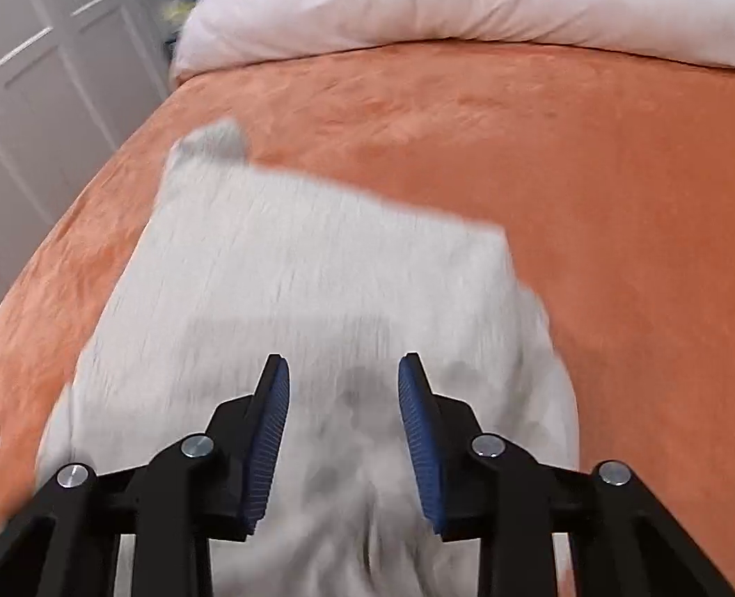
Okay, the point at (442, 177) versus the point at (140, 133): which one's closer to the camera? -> point at (442, 177)
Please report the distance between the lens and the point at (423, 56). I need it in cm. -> 67
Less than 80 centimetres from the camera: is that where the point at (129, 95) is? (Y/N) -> N.
